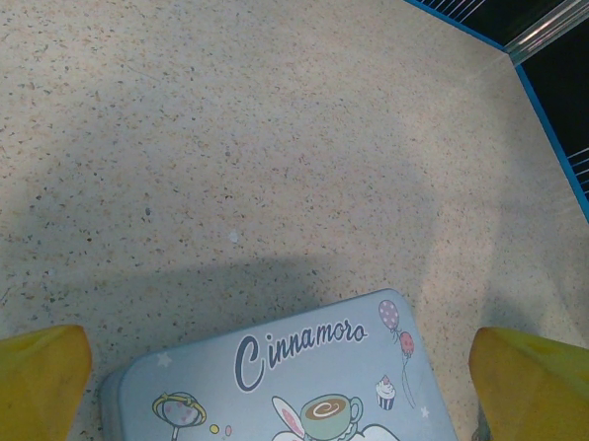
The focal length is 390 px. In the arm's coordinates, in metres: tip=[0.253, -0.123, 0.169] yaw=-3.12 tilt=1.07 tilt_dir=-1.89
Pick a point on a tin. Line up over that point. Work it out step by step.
Tin: at (352, 365)
Going straight down, the gripper lands at: (173, 374)
Gap right in the picture ≈ 0.094 m
Gap up in the picture ≈ 0.010 m
Picture right, in the arm's axes = (cos(yaw), sin(yaw)) = (cos(-3.12), sin(-3.12)) = (-1.000, -0.022)
Picture up, in the arm's axes = (-sin(yaw), cos(yaw)) = (0.022, -1.000)
Move = gap right × picture right + gap up × picture up = 0.094 × (-1.000, -0.022) + 0.010 × (0.022, -1.000) = (-0.094, -0.012) m
Goal = tip + move = (0.253, -0.123) + (-0.094, -0.012) = (0.159, -0.135) m
Distance to move = √((-0.094)² + (-0.012)²) = 0.095 m
Lined up already (within 0.02 m)? 0.095 ≥ 0.02, so no
